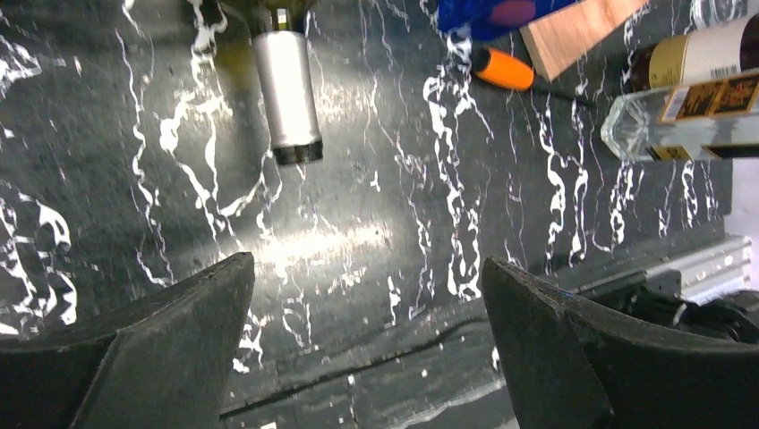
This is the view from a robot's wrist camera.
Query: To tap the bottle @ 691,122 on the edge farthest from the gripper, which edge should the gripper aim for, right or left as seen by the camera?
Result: right
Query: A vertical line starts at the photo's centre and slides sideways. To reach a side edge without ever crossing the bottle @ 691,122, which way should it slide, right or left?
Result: left
